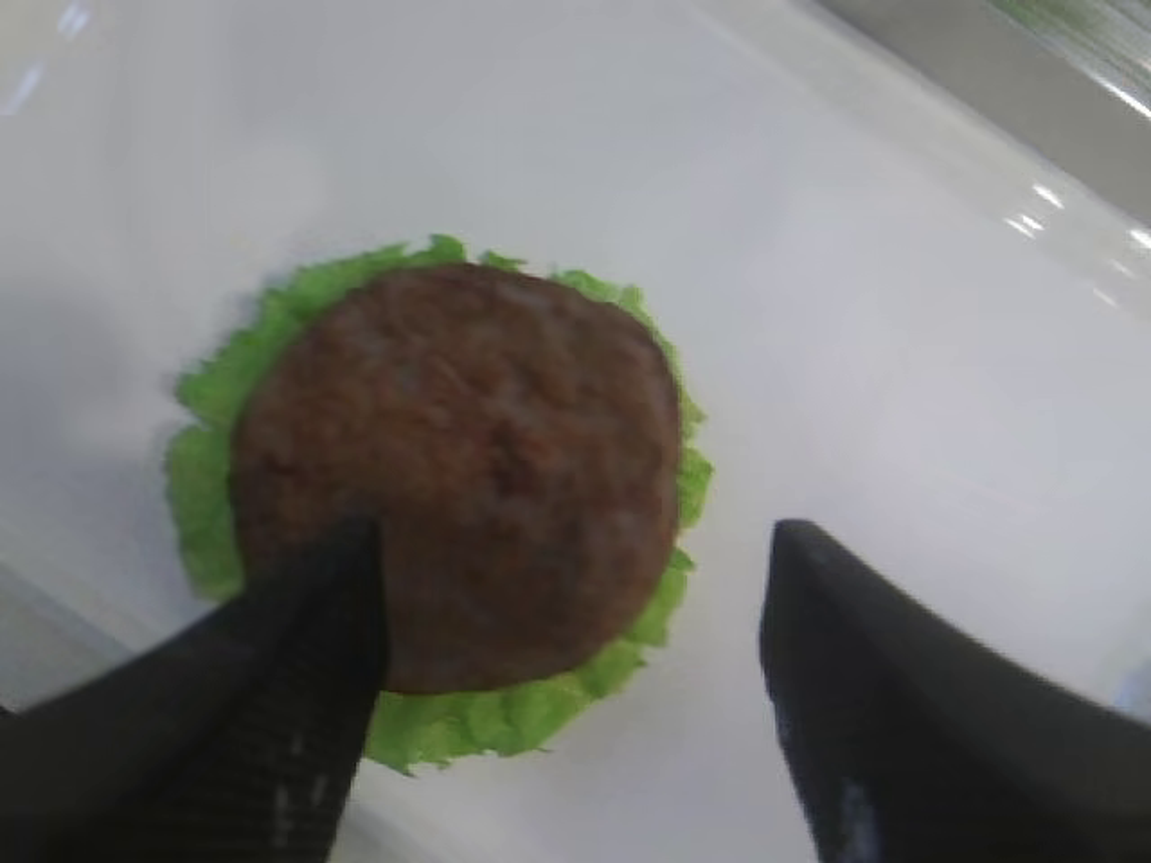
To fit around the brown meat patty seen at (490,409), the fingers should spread 9.0 cm.
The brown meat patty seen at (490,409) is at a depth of 17.6 cm.
